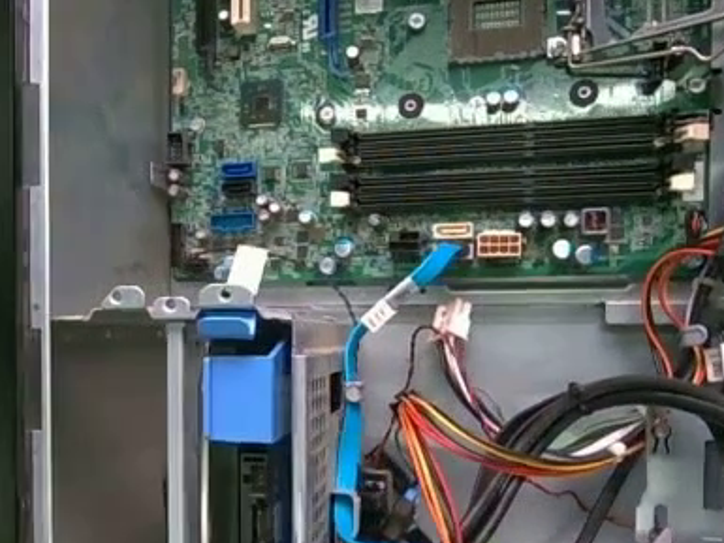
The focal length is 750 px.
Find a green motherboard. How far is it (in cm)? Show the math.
Location: (388, 96)
Edge pixels: (172, 87), (713, 87)
Span in pixels = 713 − 172 = 541 px
Real span ≈ 24.5 cm
Depth = focal length × real span / span in pixels = 750 × 24.5 / 541 = 34.0 cm
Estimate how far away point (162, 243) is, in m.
0.380
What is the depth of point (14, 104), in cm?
22.9
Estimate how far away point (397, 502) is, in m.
0.349
